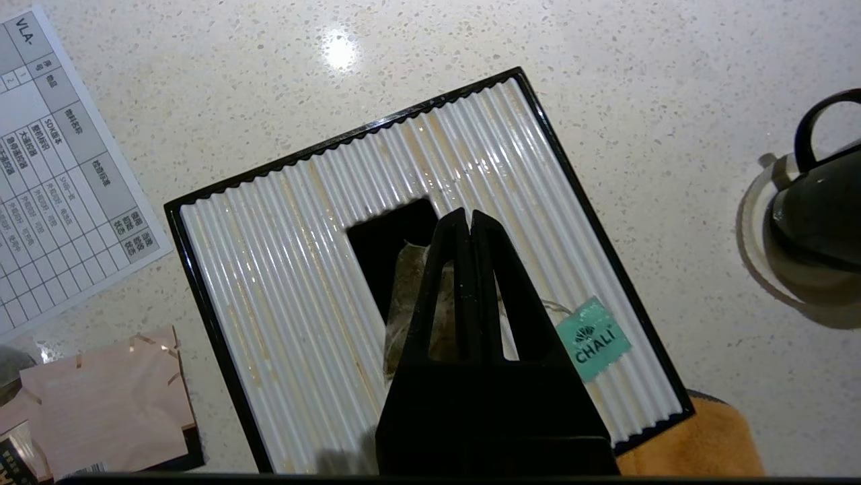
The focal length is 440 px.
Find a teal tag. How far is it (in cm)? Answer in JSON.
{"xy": [596, 342], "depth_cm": 14.0}
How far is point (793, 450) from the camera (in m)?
0.29
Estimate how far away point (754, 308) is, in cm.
30.2
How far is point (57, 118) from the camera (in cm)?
29.9
